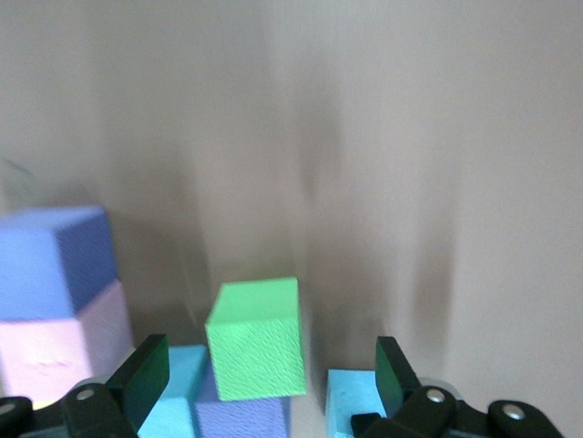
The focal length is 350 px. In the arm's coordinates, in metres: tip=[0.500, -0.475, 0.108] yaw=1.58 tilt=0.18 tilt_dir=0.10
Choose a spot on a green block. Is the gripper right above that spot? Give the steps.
Green block: at (253, 323)
Where the gripper would land: (278, 264)
Error right in the image ~ -0.014 m
Error up in the image ~ -0.016 m
Image right, in the arm's axes = (cos(yaw), sin(yaw)) = (cos(1.58), sin(1.58)) = (-0.009, 1.000)
Image up, in the arm's axes = (-sin(yaw), cos(yaw)) = (-1.000, -0.009)
Move = error right * image right + error up * image up = -0.014 * (-0.009, 1.000) + (-0.016) * (-1.000, -0.009) = (0.016, -0.014) m
New position = tip + move = (0.500, -0.475) + (0.016, -0.014) = (0.516, -0.489) m
Distance to move = sqrt(0.016**2 + (-0.014)**2) = 0.021 m
Lined up (within 0.02 m)? 0.021 >= 0.02, so no
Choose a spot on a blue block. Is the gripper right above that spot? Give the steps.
Blue block: at (57, 259)
Where the gripper would land: (278, 264)
Error right in the image ~ -0.132 m
Error up in the image ~ 0.028 m
Image right, in the arm's axes = (cos(yaw), sin(yaw)) = (cos(1.58), sin(1.58)) = (-0.009, 1.000)
Image up, in the arm's axes = (-sin(yaw), cos(yaw)) = (-1.000, -0.009)
Move = error right * image right + error up * image up = -0.132 * (-0.009, 1.000) + 0.028 * (-1.000, -0.009) = (-0.027, -0.132) m
New position = tip + move = (0.500, -0.475) + (-0.027, -0.132) = (0.473, -0.607) m
Distance to move = sqrt((-0.027)**2 + (-0.132)**2) = 0.135 m
Lined up (within 0.02 m)? 0.135 >= 0.02, so no
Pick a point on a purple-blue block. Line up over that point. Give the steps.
Purple-blue block: at (260, 417)
Where the gripper would land: (278, 264)
Error right in the image ~ -0.014 m
Error up in the image ~ -0.092 m
Image right, in the arm's axes = (cos(yaw), sin(yaw)) = (cos(1.58), sin(1.58)) = (-0.009, 1.000)
Image up, in the arm's axes = (-sin(yaw), cos(yaw)) = (-1.000, -0.009)
Move = error right * image right + error up * image up = -0.014 * (-0.009, 1.000) + (-0.092) * (-1.000, -0.009) = (0.092, -0.013) m
New position = tip + move = (0.500, -0.475) + (0.092, -0.013) = (0.592, -0.488) m
Distance to move = sqrt(0.092**2 + (-0.013)**2) = 0.093 m
Lined up to begin with (within 0.02 m)? 0.093 >= 0.02, so no
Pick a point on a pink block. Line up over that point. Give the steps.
Pink block: at (49, 355)
Where the gripper would land: (278, 264)
Error right in the image ~ -0.149 m
Error up in the image ~ -0.038 m
Image right, in the arm's axes = (cos(yaw), sin(yaw)) = (cos(1.58), sin(1.58)) = (-0.009, 1.000)
Image up, in the arm's axes = (-sin(yaw), cos(yaw)) = (-1.000, -0.009)
Move = error right * image right + error up * image up = -0.149 * (-0.009, 1.000) + (-0.038) * (-1.000, -0.009) = (0.039, -0.149) m
New position = tip + move = (0.500, -0.475) + (0.039, -0.149) = (0.539, -0.624) m
Distance to move = sqrt(0.039**2 + (-0.149)**2) = 0.154 m
Lined up to begin with (within 0.02 m)? 0.154 >= 0.02, so no
